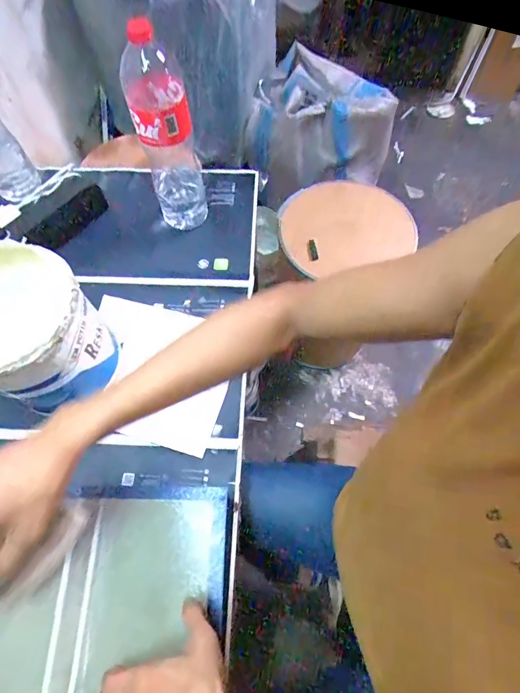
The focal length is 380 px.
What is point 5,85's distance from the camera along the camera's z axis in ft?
3.055

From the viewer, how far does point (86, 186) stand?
2.442ft

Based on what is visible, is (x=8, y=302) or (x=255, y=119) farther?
(x=255, y=119)

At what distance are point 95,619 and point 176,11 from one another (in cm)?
75.2

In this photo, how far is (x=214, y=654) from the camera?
12.32 inches

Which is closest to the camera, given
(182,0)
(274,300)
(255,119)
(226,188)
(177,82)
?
(274,300)

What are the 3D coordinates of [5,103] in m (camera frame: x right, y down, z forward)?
(-0.637, -0.607, 0.945)

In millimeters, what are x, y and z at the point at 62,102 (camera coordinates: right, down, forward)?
(-590, -729, 1129)

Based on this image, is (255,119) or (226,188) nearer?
(226,188)

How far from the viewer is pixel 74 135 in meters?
1.189

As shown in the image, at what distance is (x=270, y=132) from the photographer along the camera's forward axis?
1042 millimetres

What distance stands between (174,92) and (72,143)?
0.824m

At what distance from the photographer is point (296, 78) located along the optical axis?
0.953 metres

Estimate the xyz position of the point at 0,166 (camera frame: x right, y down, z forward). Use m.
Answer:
(-0.504, -0.350, 0.733)

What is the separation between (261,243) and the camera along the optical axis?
157.0 cm

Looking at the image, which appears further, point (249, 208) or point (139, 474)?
point (249, 208)

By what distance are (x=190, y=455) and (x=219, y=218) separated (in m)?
0.473

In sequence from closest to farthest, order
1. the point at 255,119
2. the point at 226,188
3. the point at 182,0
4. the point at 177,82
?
the point at 182,0 → the point at 177,82 → the point at 226,188 → the point at 255,119

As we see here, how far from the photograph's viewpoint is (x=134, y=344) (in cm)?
63.4

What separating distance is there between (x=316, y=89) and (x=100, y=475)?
1.158 m

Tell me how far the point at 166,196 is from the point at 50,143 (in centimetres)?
69.5

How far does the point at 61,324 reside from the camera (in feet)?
1.433

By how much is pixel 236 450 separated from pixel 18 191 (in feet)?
2.262
